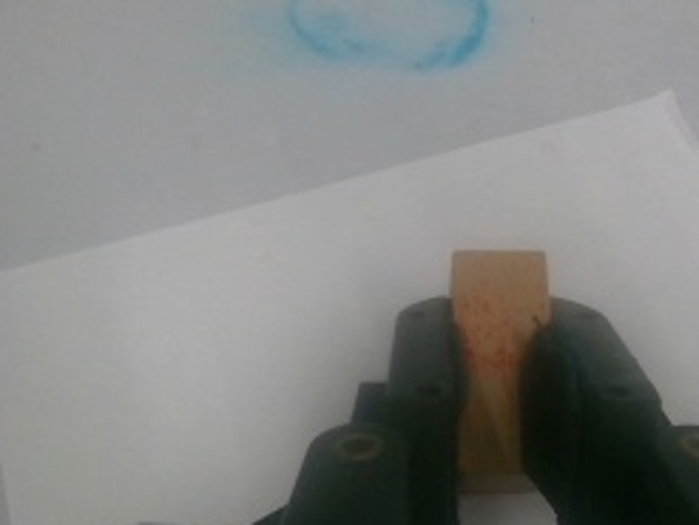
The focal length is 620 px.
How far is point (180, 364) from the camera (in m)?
0.110
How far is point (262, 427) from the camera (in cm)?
10.7
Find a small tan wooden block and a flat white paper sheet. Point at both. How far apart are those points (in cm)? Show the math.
Small tan wooden block: at (498, 327), depth ≈ 9.4 cm
Flat white paper sheet: at (197, 378), depth ≈ 10.9 cm
Difference across the image ≈ 5.3 cm
Depth difference = 10.9 - 9.4 = 1.5 cm
Distance = sqrt(difference across the image^2 + depth difference^2) = sqrt(5.3^2 + 1.5^2) = 5.5 cm
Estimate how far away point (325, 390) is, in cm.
11.1
